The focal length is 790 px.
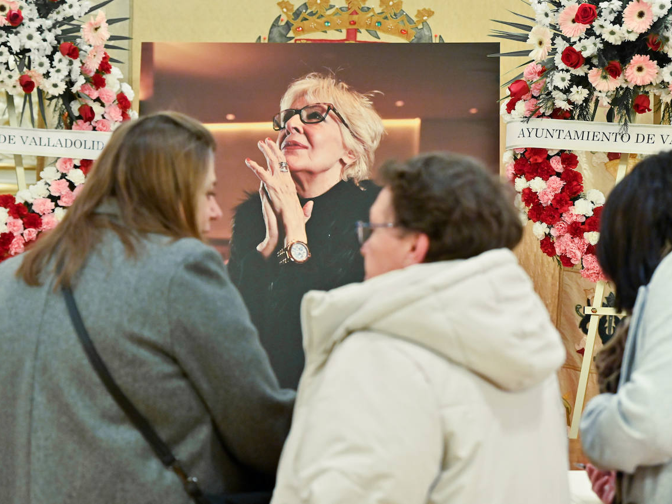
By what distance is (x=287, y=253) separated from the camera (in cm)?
478

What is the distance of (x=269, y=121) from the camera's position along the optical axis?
4.90 m

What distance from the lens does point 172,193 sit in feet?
5.03

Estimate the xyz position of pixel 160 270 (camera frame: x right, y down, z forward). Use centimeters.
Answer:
(-32, 3, 144)

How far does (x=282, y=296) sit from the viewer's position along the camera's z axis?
15.5 ft

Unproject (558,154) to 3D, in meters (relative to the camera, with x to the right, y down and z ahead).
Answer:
(1.21, -0.53, 4.33)

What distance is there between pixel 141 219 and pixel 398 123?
11.7 ft

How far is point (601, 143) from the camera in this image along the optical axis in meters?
4.16

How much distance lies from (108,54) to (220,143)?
833 mm

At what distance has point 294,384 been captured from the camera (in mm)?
4616

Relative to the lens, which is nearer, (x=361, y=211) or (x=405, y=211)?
(x=405, y=211)

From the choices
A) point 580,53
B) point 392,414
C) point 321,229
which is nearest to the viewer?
point 392,414

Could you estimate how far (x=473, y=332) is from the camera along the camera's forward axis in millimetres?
1216

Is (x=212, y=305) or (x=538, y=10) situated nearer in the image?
(x=212, y=305)

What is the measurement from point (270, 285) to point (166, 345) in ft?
10.8

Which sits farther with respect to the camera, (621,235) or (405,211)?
(621,235)

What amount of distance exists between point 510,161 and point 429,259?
3.27m

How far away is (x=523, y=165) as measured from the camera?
4370 mm

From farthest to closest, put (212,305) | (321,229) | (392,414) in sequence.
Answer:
(321,229) → (212,305) → (392,414)

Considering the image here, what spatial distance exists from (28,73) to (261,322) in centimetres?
190

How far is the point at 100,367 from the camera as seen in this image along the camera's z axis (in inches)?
56.2

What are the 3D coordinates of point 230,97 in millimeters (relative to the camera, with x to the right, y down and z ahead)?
(-652, -957, 4861)

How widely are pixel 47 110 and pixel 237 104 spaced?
1.41 meters
